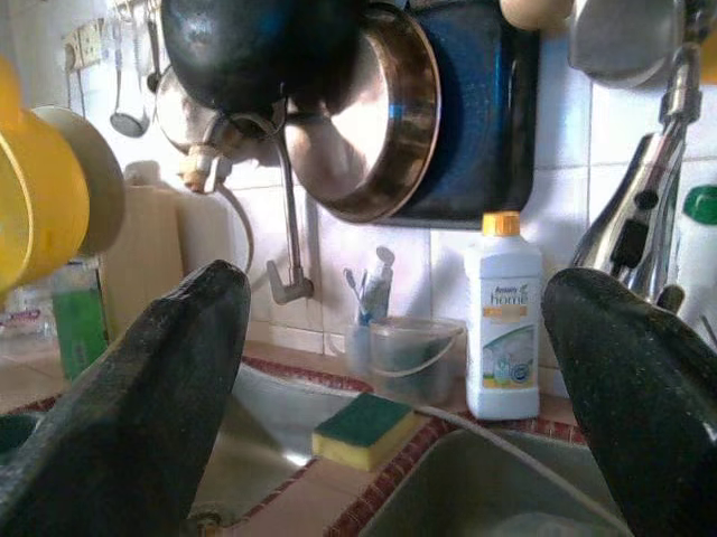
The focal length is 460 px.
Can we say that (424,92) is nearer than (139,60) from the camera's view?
Yes

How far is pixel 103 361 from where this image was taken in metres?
0.064

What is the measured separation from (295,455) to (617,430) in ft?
2.172

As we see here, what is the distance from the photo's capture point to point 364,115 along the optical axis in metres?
0.518

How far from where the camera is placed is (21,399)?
60.0 cm

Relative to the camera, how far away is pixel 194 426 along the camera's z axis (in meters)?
0.072

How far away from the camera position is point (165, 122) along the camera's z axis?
2.184 ft

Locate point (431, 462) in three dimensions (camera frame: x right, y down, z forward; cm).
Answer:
(7.7, 20.5, 46.2)

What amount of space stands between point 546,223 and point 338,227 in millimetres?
292

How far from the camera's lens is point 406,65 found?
1.610 ft

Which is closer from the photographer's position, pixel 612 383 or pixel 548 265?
pixel 612 383

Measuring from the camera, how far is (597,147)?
478 mm

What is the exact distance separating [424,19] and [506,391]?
16.40 inches

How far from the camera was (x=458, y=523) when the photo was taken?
0.478m

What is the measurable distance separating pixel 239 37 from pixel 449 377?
444 mm

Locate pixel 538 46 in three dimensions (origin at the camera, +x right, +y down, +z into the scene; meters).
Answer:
(0.195, -0.233, 0.482)

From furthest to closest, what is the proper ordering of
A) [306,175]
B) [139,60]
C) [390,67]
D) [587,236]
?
[139,60] → [306,175] → [390,67] → [587,236]

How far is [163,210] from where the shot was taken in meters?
0.810

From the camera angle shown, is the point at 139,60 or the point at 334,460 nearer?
the point at 334,460

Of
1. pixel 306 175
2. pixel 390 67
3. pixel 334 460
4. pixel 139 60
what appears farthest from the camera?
pixel 139 60

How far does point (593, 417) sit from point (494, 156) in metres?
0.448

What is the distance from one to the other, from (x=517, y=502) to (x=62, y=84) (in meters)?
1.192

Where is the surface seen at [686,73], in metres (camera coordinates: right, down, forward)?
(0.210, -0.121, 0.287)
